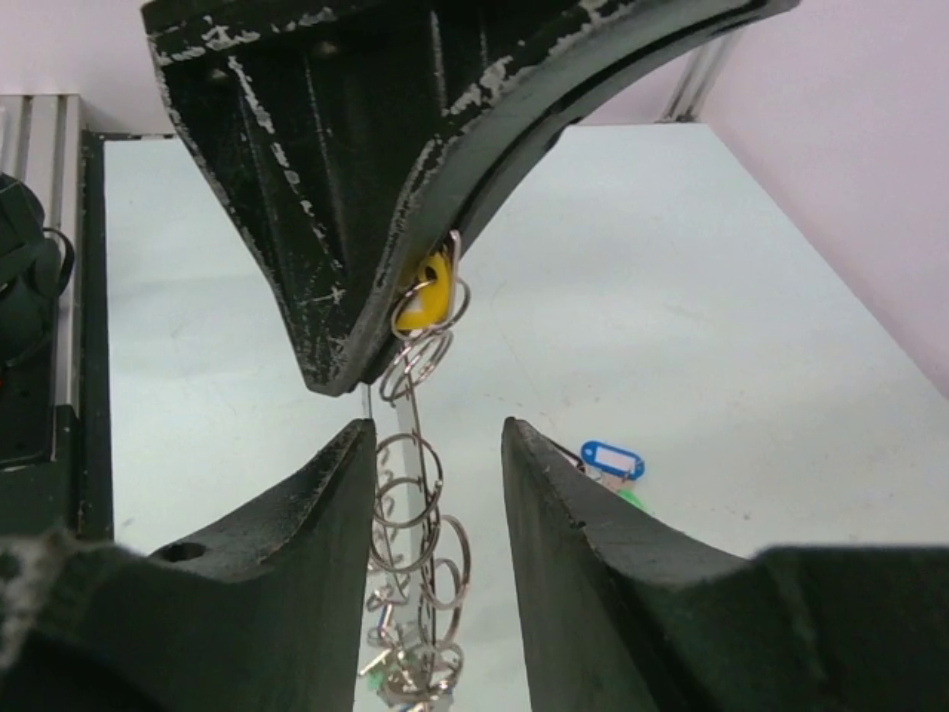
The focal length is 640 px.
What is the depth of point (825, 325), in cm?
62.3
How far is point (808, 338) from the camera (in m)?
0.607
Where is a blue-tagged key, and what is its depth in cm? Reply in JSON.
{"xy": [604, 456], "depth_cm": 48.3}
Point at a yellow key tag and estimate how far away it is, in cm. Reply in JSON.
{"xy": [424, 312], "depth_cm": 13.0}
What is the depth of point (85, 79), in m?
0.622
